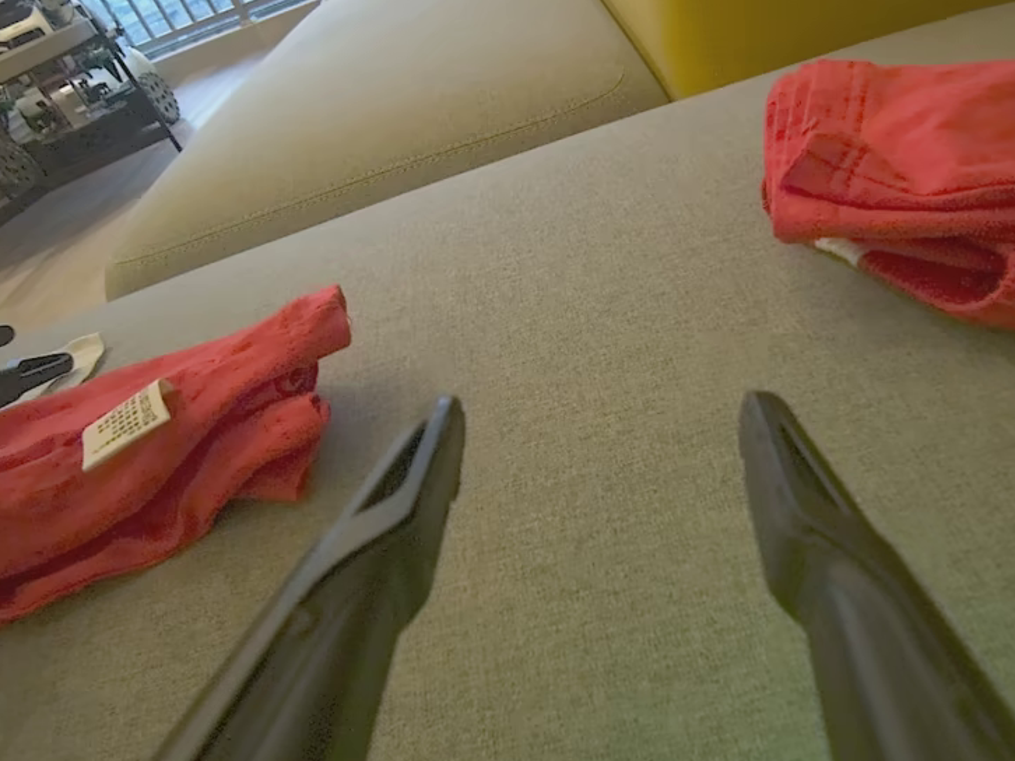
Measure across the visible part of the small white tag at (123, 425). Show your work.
Physical size ~ 2.8 cm
Opposite edges: (83, 453), (164, 398)
Size in the image = sqrt((164 - 83)**2 + (453 - 398)**2) = 98 px
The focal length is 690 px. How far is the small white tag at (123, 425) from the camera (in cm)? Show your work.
Distance = focal length * physical size / size in the image = 690 * 2.8 / 98 = 19.7 cm
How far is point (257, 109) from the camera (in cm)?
79.7
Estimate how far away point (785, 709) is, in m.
0.146
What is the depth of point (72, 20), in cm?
246.8
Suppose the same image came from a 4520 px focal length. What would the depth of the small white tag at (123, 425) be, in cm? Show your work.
Distance = focal length * physical size / size in the image = 4520 * 2.8 / 98 = 129.1 cm
